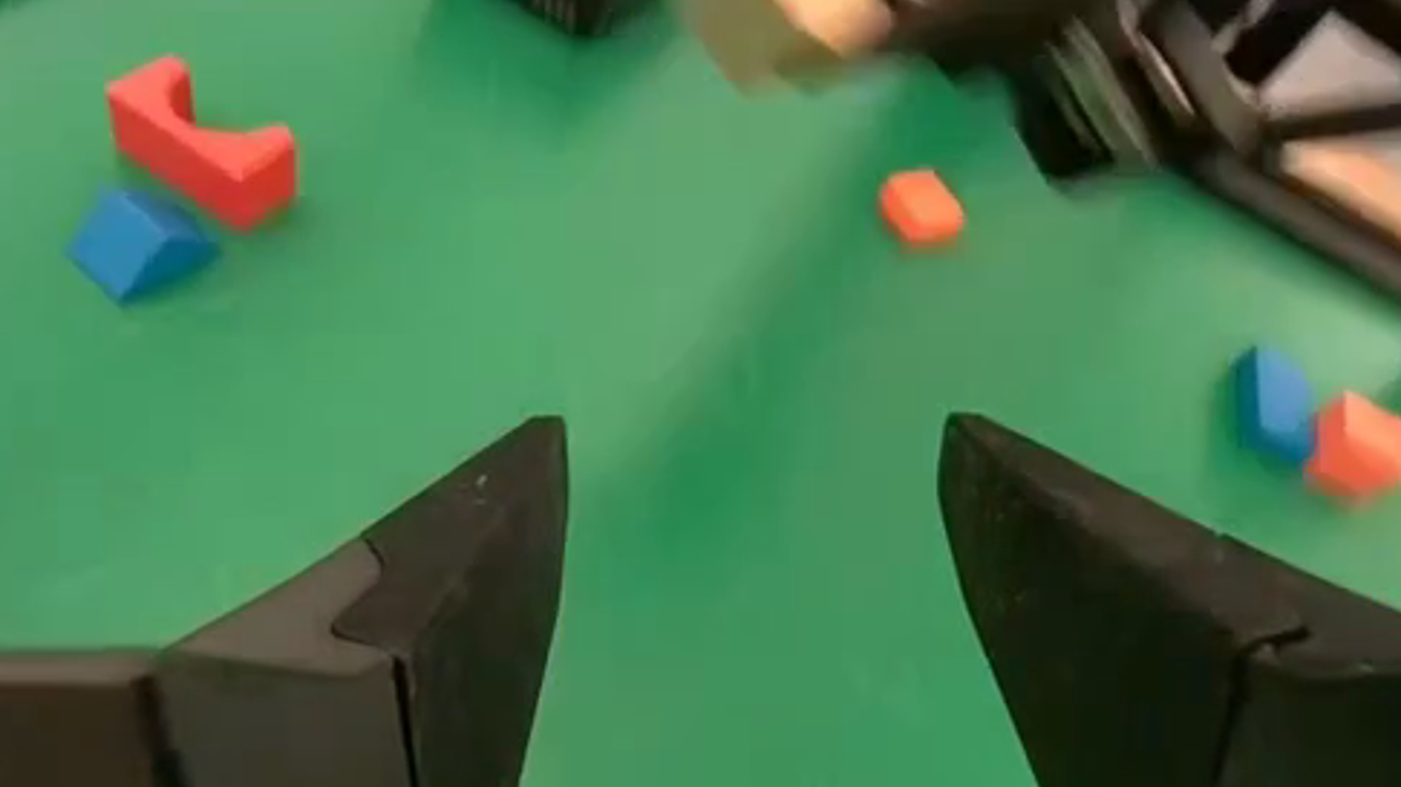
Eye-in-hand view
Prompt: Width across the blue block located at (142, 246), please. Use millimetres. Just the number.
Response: 35

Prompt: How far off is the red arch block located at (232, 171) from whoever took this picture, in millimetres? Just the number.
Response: 322

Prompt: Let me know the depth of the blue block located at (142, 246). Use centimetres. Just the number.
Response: 30.9

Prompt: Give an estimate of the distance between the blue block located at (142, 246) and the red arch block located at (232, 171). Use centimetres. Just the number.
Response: 3.8

